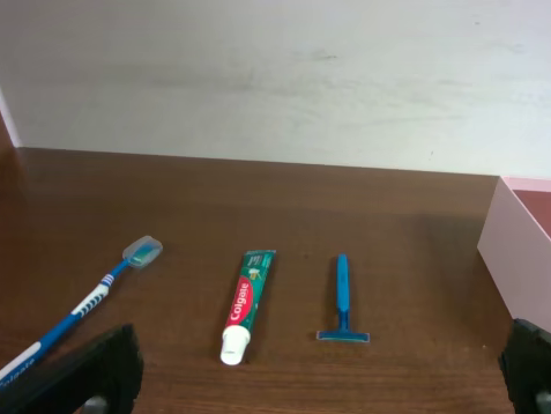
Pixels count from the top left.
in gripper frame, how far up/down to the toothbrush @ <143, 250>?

down 13 cm

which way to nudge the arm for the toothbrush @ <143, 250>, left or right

left

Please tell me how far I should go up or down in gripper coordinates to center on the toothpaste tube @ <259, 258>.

down 14 cm

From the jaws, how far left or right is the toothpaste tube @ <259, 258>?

left 7 cm

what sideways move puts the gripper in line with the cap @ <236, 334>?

left 7 cm

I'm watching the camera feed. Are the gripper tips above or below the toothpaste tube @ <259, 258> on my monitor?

below

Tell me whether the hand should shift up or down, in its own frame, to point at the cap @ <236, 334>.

down

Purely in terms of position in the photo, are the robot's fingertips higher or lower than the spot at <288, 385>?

higher

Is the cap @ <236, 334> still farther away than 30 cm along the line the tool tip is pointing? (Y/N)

N

